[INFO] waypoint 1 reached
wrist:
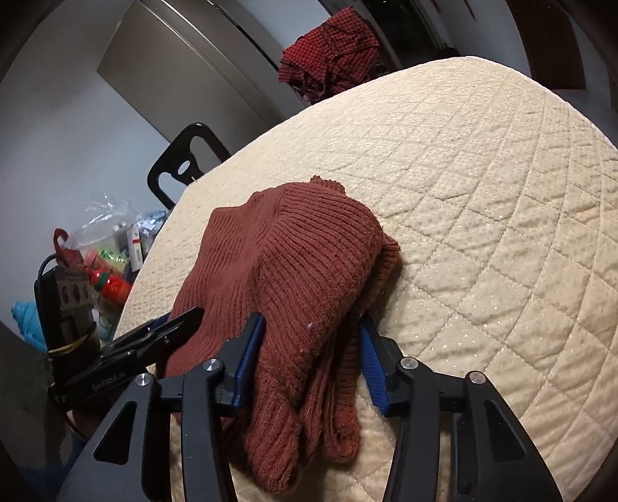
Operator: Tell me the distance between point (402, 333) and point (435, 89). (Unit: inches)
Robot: 11.4
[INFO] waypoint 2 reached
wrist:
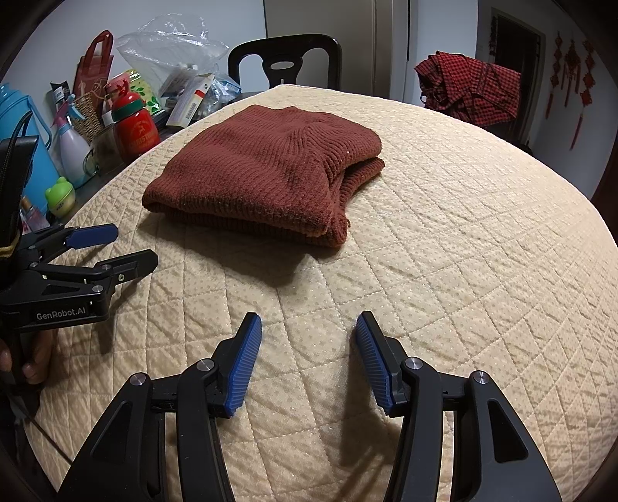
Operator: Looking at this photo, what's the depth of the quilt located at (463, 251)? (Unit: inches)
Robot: 5.9
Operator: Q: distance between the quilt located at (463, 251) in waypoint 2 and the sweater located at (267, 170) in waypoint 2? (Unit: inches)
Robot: 6.1
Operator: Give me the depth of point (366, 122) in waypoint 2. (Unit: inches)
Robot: 12.0
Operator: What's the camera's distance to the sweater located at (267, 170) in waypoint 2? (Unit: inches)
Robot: 6.0
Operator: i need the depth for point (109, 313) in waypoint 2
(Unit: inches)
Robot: 4.9
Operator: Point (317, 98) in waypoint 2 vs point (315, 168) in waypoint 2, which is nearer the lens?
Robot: point (315, 168) in waypoint 2
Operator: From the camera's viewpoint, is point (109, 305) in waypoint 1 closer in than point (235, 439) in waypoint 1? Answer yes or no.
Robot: no
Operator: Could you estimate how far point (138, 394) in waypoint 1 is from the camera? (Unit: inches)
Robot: 2.1
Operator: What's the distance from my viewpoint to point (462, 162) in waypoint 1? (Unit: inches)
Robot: 5.2
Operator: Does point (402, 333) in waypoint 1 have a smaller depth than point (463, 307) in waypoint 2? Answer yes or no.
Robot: yes
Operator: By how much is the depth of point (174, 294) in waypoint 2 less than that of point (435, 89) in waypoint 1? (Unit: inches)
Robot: 2.6
